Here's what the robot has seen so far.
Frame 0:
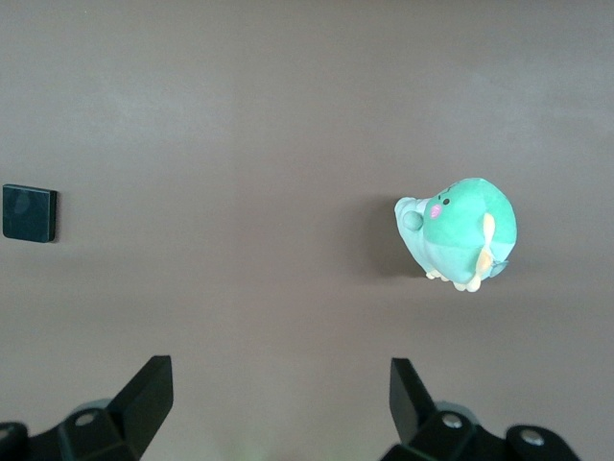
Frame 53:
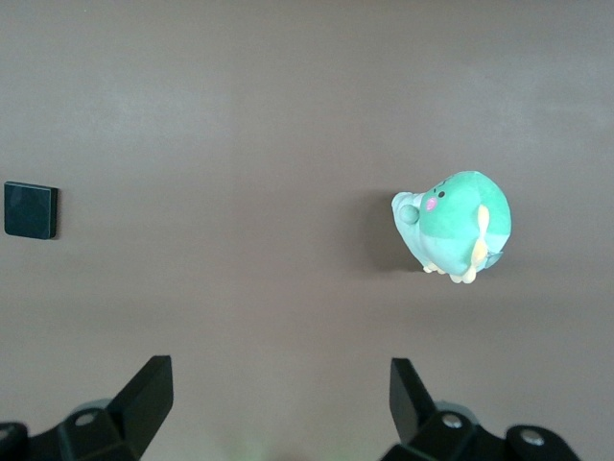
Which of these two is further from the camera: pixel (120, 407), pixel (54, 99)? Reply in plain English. Comparing pixel (54, 99) and pixel (120, 407), the more distant object is pixel (54, 99).
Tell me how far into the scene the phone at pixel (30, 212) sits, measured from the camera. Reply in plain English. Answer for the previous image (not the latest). From the look of it, the phone at pixel (30, 212) is 568 mm from the camera.
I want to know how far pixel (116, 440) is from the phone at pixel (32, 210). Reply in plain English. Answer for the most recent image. Going straight from pixel (116, 440) to the phone at pixel (32, 210) covers 610 mm.
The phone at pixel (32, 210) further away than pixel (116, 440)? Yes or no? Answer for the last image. yes
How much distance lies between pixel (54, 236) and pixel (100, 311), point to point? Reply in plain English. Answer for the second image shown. In the real scene, pixel (54, 236) and pixel (100, 311) are separated by 144 mm, point to point.
